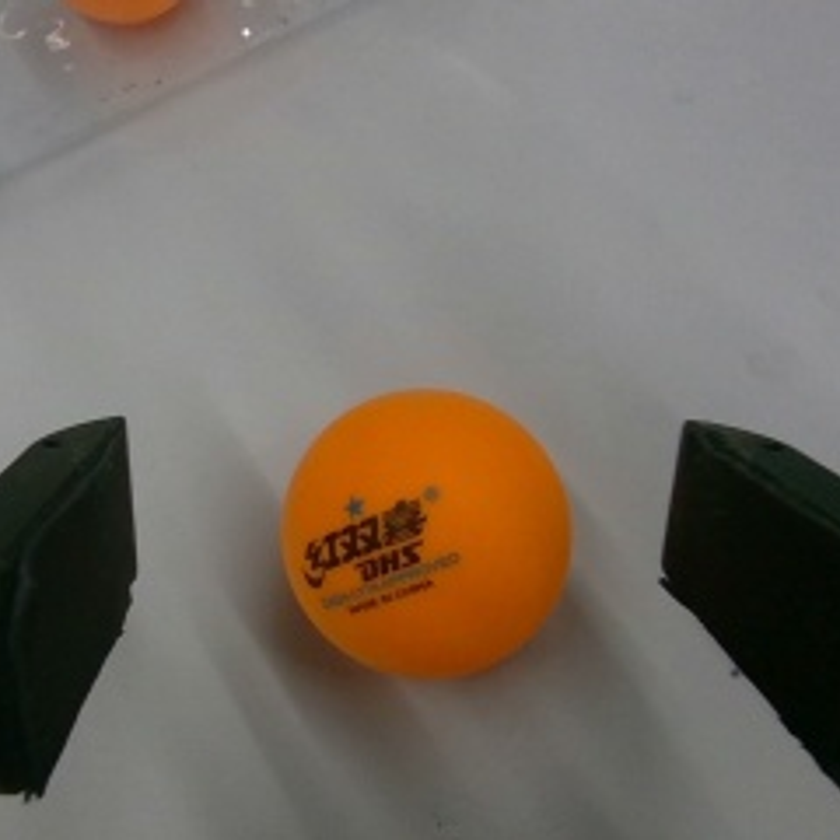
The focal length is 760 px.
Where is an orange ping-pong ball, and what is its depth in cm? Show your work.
Position in the image: (428, 530)
Opposite edges: (281, 533), (572, 533)
Apparent size = 572 - 281 = 291 px
True size ≈ 3.7 cm
Depth = focal length * true size / apparent size = 760 * 3.7 / 291 = 9.7 cm
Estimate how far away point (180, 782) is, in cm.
11.2
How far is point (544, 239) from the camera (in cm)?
14.8
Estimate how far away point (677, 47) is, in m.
0.168
